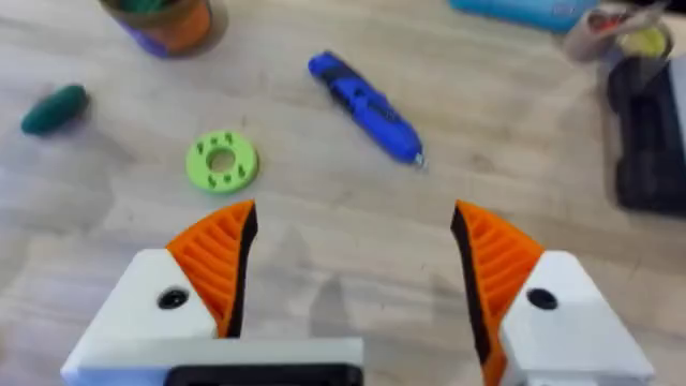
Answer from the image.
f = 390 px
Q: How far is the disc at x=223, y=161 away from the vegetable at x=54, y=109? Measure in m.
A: 0.23 m
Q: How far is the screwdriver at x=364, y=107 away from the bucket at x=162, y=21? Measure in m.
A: 0.28 m
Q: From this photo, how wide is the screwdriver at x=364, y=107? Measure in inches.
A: 2 in
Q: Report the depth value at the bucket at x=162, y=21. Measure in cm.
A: 50 cm
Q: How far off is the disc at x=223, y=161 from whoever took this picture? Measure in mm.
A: 528 mm
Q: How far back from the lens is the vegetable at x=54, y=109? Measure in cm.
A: 51 cm
